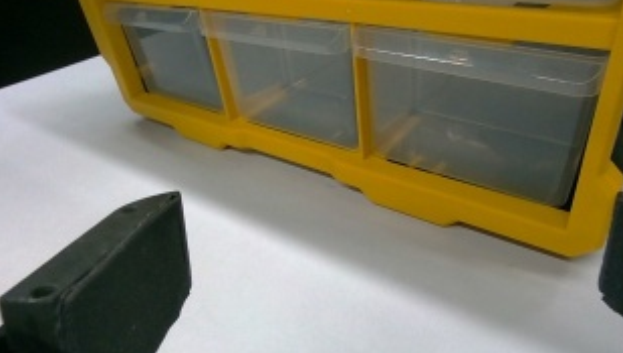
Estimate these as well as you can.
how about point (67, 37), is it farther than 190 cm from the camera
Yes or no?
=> no
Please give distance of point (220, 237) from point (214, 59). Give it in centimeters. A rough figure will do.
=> 13 cm
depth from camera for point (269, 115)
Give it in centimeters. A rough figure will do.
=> 32 cm
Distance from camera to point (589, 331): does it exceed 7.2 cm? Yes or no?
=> yes
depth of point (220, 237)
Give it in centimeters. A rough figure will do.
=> 27 cm
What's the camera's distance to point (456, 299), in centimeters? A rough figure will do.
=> 20 cm
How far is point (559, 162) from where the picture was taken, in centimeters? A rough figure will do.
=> 20 cm
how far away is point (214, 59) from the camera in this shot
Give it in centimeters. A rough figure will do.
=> 31 cm
